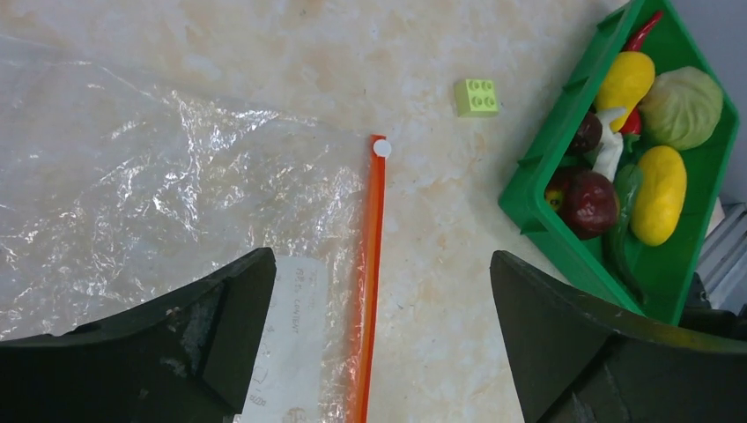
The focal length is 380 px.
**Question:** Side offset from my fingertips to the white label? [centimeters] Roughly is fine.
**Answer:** Compared with the fingertips, the white label sits off to the side by 7 centimetres to the left.

